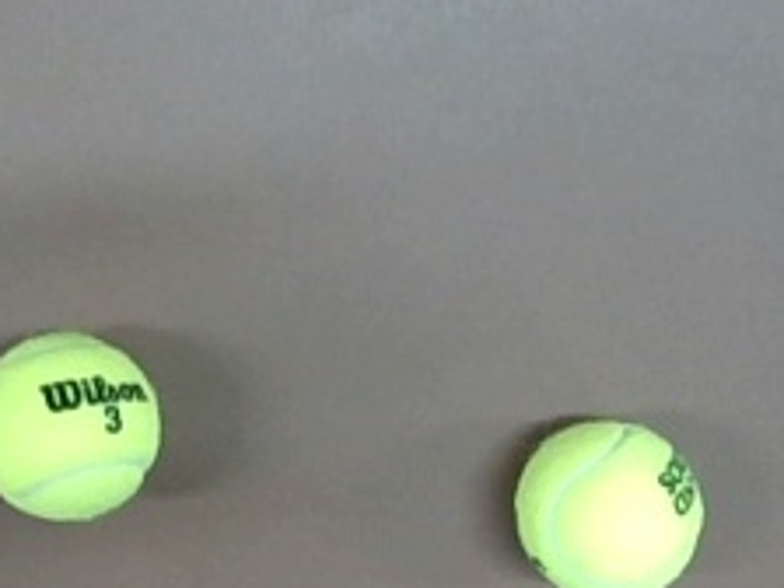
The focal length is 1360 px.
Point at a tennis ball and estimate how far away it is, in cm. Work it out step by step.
Position in the image: (64, 428)
Opposite edges: (64, 334), (64, 519)
Size in pixels = 519 - 334 = 185 px
Actual size: about 6.5 cm
Distance from the camera = focal length * actual size / size in pixels = 1360 * 6.5 / 185 = 47.8 cm
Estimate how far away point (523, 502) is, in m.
0.504
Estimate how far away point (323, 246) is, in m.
0.510
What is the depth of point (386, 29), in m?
0.488
